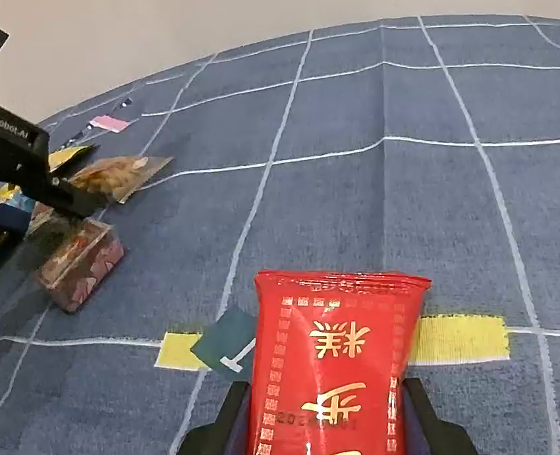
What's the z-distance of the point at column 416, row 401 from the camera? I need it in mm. The estimated depth of the point at column 416, row 401 from the camera is 94 mm.
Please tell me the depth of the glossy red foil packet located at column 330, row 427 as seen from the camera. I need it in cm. Seen from the camera, the glossy red foil packet located at column 330, row 427 lies at a depth of 9.9 cm.
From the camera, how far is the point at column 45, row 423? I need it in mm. Along the camera's viewing axis, the point at column 45, row 423 is 152 mm out.
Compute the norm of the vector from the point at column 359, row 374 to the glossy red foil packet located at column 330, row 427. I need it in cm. The glossy red foil packet located at column 330, row 427 lies at a distance from the point at column 359, row 374 of about 1.8 cm.
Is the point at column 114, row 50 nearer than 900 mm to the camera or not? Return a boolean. true
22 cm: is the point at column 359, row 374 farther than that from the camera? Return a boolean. false
